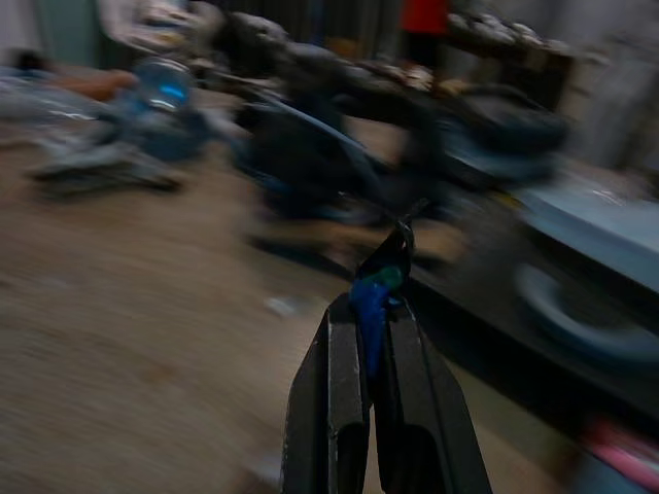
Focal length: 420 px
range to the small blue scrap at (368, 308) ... 89 mm
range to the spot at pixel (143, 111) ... 473 mm
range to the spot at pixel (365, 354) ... 83 mm
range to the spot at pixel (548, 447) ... 212 mm
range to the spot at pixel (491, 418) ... 222 mm
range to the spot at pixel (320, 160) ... 325 mm
